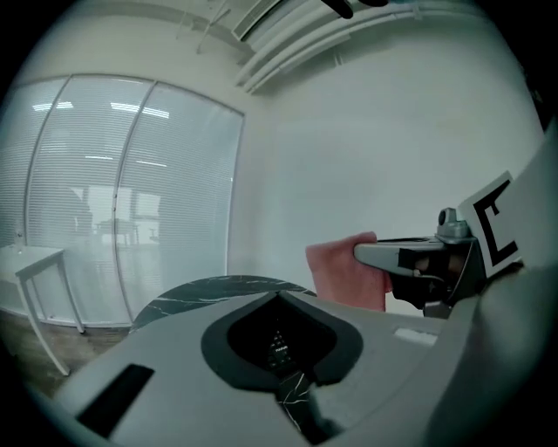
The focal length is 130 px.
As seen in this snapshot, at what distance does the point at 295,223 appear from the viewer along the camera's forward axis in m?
1.10

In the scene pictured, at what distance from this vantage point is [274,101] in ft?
4.63

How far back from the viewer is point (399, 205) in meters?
0.59

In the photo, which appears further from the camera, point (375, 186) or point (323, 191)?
point (323, 191)

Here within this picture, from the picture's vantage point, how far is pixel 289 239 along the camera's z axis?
1133mm

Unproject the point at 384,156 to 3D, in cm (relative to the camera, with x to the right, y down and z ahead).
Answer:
(65.9, -42.2, 63.6)

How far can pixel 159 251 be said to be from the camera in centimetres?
92.5

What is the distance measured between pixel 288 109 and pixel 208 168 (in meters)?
1.11

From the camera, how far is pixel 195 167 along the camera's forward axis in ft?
3.54

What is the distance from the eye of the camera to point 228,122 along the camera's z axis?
4.005ft

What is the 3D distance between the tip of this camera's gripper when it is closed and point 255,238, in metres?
1.39

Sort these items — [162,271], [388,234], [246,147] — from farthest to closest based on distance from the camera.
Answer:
[246,147], [162,271], [388,234]

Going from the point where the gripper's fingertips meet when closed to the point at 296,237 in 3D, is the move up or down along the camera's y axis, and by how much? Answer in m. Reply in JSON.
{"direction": "down", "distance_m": 0.058}

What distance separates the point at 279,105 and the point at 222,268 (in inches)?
82.39

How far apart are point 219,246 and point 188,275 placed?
427 millimetres

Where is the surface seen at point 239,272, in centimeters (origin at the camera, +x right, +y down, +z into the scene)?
(-46.1, 56.4, 145.5)

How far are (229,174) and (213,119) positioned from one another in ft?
2.12

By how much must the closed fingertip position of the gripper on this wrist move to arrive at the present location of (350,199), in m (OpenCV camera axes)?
(0.467, -0.219, 0.690)

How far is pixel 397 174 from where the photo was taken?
59.2cm

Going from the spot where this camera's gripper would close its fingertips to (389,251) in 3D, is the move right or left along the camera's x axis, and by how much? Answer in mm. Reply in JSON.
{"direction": "right", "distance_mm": 106}

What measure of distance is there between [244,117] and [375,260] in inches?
73.71

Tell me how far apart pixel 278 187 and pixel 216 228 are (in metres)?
0.76

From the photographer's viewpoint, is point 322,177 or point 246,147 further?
point 246,147

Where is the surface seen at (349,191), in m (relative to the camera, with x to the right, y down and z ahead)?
(0.471, -0.221, 0.809)

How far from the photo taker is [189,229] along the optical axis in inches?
43.48

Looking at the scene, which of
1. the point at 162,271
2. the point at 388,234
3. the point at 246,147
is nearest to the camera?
the point at 388,234

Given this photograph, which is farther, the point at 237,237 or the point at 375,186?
the point at 237,237
